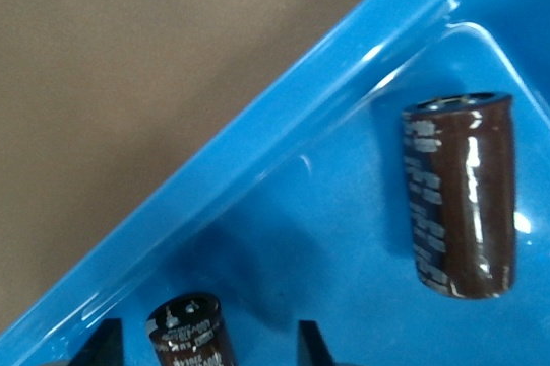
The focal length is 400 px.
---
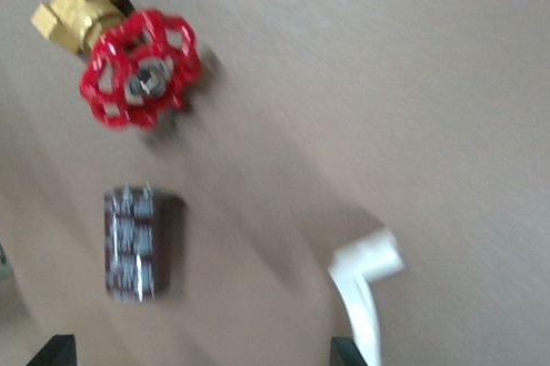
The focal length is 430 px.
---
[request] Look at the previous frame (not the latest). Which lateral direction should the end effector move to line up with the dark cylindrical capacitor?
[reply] Right.
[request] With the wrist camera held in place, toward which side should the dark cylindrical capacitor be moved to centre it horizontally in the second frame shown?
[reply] Right.
